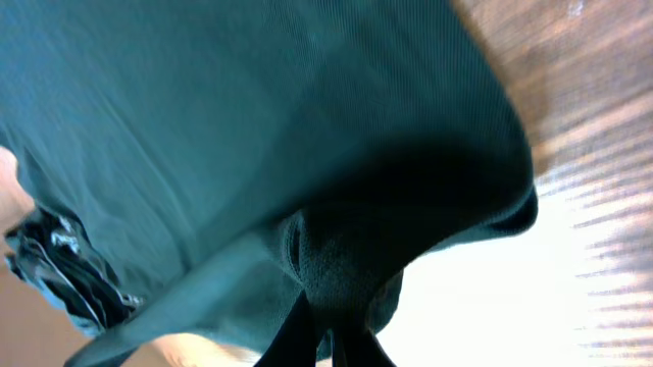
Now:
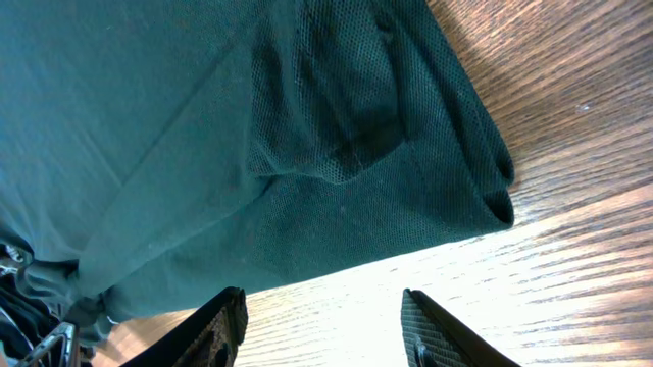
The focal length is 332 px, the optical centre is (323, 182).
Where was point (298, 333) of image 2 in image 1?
hidden
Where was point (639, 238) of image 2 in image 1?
[645, 155]
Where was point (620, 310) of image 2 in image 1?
[627, 239]
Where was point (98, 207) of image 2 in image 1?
[126, 174]
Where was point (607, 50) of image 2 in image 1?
out of view
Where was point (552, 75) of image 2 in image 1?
out of view
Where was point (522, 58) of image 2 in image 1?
out of view
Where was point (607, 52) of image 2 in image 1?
out of view
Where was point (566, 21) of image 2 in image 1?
out of view
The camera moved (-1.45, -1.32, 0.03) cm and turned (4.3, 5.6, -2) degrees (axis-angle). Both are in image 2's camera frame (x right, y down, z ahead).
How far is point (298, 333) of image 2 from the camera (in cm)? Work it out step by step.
In image 1: hidden, so can't triangulate
Estimated depth ≈ 20.9 cm
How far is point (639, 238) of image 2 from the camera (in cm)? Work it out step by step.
In image 1: (645, 155)
Lens distortion: small
With the camera's turn undone = (645, 155) rotated by (-4.3, -5.6, 2) degrees = (587, 191)
Parallax in x = 587 − 639 = -52 px
Pixels from centre = 587 − 323 = 264 px
Depth = (focal length × move right − pixels from centre × move ahead) / parallax = (332 × (-1.45) − 264 × 0.03) / (-52) = (-481.4 − 7.92) / (-52) = -489.32 / (-52) = 9.4 cm
